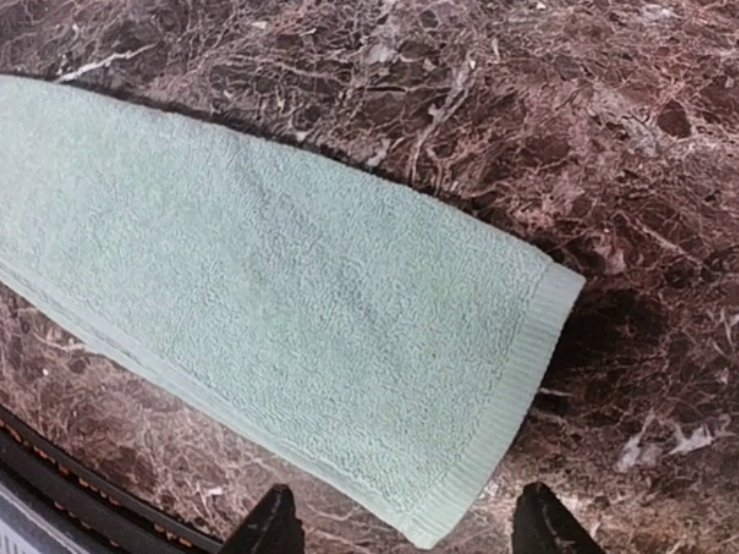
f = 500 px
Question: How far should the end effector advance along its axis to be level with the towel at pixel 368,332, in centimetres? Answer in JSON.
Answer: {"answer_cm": 10.4}

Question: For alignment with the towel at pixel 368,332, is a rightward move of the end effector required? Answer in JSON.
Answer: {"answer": false}

